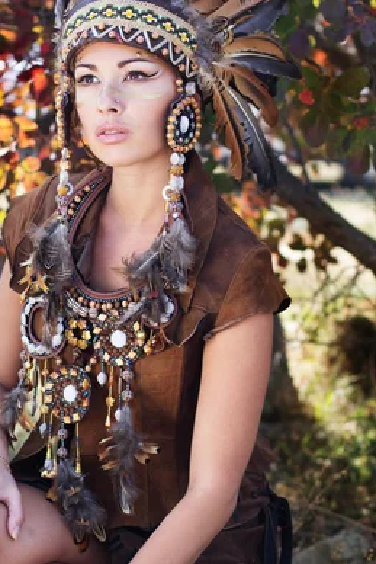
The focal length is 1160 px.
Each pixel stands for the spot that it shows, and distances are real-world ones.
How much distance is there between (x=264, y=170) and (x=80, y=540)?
0.90m

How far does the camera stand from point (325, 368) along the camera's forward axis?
4.87m

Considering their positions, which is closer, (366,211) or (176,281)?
(176,281)

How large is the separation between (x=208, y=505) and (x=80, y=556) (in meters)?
0.39

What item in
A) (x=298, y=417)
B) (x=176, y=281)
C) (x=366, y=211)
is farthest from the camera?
(x=366, y=211)

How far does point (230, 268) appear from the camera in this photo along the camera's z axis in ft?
7.83

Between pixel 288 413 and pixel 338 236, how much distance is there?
0.98 meters

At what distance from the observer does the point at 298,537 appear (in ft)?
11.7

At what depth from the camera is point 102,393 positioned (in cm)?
249

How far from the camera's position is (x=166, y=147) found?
8.15 feet

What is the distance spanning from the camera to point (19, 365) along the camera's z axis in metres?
2.68

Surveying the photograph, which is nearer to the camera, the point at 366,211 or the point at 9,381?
the point at 9,381

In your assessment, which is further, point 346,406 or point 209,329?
point 346,406

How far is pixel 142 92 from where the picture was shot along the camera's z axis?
2398mm

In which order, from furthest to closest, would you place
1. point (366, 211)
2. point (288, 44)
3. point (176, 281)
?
point (366, 211) → point (288, 44) → point (176, 281)

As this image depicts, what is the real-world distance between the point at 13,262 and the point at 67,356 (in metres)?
0.29

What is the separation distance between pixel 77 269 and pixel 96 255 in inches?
3.6

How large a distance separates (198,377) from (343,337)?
2477 mm

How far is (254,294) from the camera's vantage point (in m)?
2.36

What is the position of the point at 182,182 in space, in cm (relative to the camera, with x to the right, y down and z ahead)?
(-1, -21, 243)

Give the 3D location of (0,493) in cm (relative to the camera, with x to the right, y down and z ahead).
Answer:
(-38, 43, 234)

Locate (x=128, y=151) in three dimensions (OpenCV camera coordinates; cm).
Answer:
(-12, -27, 241)

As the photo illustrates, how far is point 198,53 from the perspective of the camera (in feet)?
8.04
